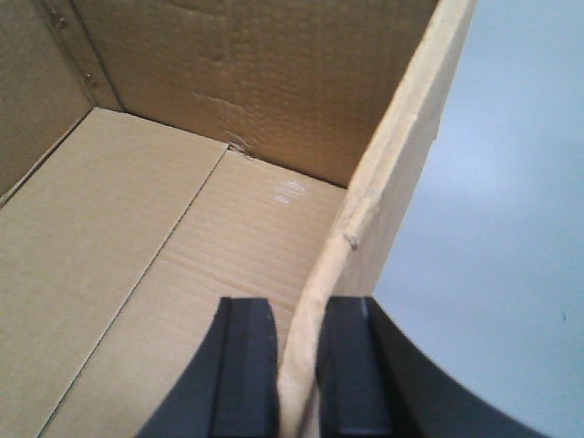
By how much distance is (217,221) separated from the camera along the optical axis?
1.110ft

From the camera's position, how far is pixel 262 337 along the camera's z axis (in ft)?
0.29

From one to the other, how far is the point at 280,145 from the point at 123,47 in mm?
137

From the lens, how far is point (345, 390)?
78mm

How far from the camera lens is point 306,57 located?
270 mm

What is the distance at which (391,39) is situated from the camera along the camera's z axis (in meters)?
0.23

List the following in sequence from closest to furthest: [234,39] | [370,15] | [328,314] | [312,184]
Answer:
[328,314]
[370,15]
[234,39]
[312,184]

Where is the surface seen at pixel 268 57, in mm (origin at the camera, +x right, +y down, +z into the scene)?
(-14, -93, 283)

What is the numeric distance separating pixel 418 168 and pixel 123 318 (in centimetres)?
21.5

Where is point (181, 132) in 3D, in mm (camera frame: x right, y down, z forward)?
(-96, -63, 393)

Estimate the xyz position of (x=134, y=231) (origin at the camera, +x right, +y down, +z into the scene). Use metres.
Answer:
(-0.117, 0.020, 0.338)

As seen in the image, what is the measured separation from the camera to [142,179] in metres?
0.36

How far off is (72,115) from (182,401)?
0.39 m

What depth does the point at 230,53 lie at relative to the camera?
291 mm

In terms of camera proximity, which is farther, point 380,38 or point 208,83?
point 208,83

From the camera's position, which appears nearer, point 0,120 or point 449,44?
point 449,44

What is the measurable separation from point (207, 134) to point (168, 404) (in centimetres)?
32.8

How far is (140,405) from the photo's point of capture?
0.900 feet

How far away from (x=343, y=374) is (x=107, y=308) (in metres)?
0.26

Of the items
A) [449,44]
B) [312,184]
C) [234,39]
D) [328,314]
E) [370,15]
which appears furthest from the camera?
[312,184]

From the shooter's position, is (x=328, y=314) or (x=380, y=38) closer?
(x=328, y=314)

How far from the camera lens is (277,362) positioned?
9.1 cm

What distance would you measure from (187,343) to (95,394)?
2.38 inches
